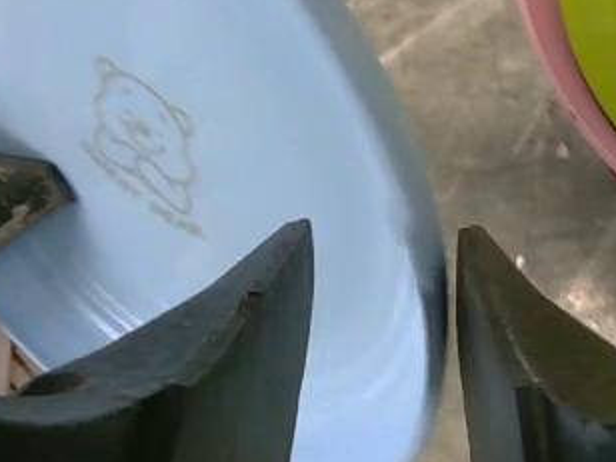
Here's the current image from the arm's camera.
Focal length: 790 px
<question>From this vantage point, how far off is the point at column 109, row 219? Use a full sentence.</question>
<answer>The camera is separated from the point at column 109, row 219 by 236 mm.</answer>
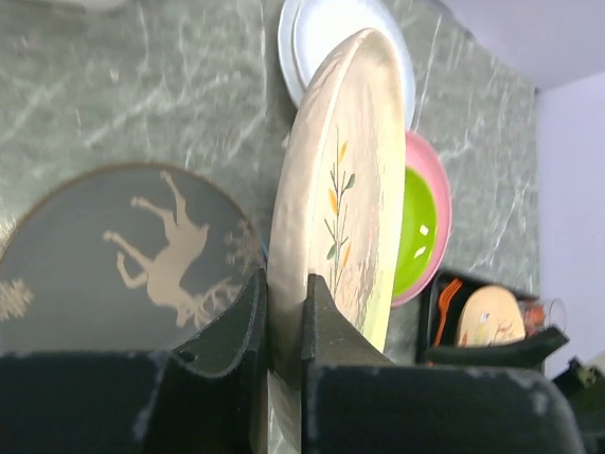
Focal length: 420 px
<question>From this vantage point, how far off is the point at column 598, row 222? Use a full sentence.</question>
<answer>The camera is separated from the point at column 598, row 222 by 757 mm.</answer>
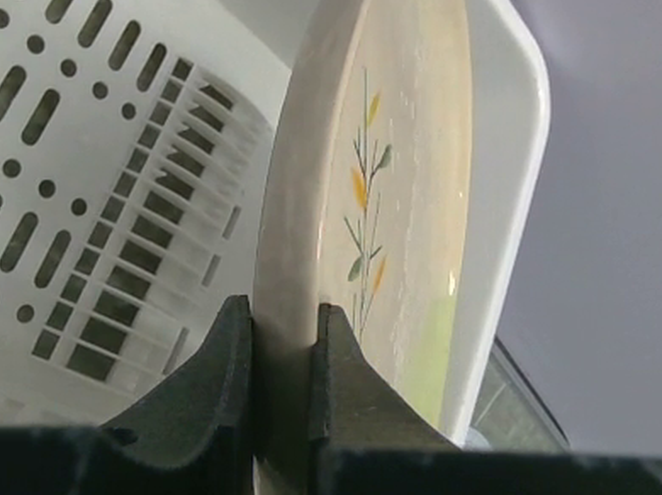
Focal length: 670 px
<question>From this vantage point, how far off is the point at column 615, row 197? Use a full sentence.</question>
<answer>The camera is separated from the point at column 615, row 197 by 430 mm.</answer>
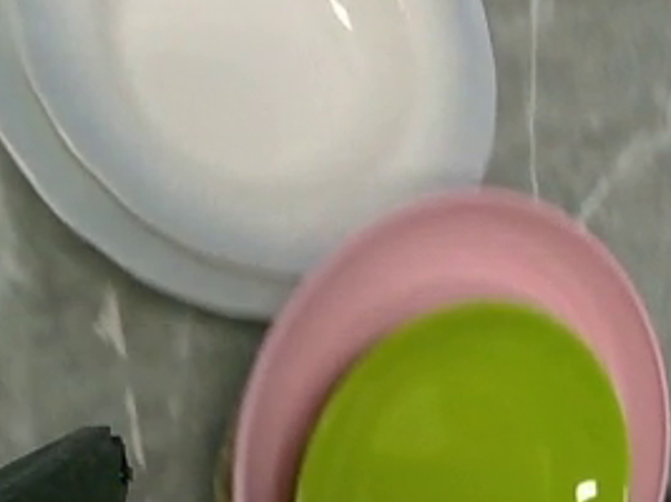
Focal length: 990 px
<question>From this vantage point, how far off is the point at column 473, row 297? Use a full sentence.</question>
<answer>The camera is separated from the point at column 473, row 297 by 374 mm.</answer>
